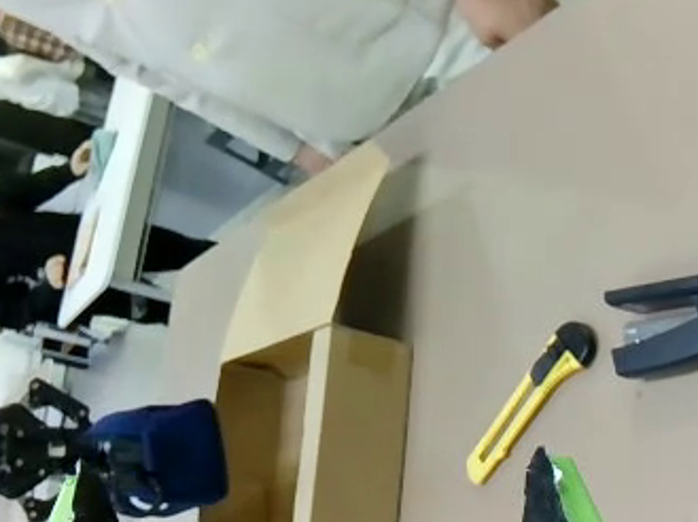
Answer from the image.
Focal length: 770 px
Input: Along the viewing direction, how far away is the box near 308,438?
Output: Approximately 619 mm.
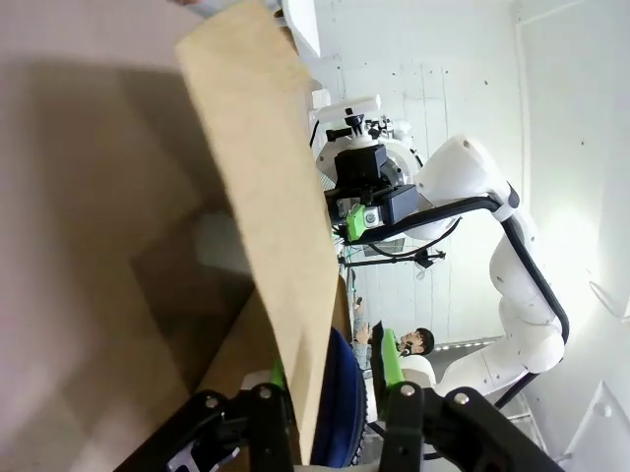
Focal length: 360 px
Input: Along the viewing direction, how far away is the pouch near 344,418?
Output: Approximately 245 mm.
